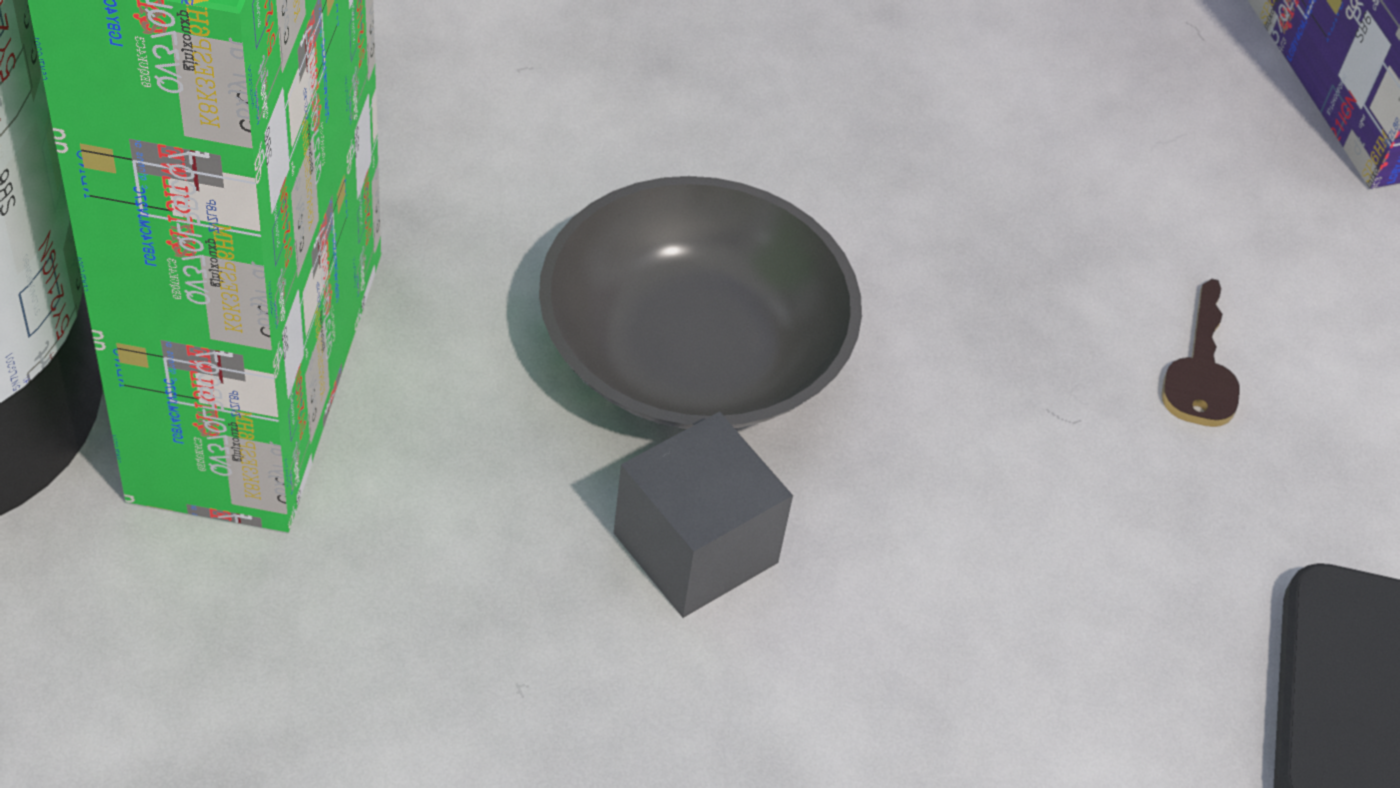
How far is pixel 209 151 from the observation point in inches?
17.20

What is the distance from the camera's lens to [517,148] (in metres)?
0.62

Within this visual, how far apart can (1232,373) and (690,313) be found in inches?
5.71

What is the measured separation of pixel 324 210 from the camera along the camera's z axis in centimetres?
51.2

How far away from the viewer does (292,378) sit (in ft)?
1.68

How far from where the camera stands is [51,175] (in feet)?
1.61

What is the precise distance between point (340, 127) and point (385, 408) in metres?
0.08

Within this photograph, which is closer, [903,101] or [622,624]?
[622,624]

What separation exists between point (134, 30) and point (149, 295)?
78 mm

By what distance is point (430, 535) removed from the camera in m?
0.54

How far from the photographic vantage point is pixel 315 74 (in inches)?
18.79

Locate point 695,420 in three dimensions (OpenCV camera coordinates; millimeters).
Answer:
(-1, 6, 547)

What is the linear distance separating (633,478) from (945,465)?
9.1cm

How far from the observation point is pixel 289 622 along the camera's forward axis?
1.726ft

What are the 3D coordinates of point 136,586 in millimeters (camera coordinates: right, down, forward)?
(-133, 45, 528)

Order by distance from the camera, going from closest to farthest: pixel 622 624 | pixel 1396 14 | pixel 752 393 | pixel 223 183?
pixel 223 183 < pixel 622 624 < pixel 752 393 < pixel 1396 14
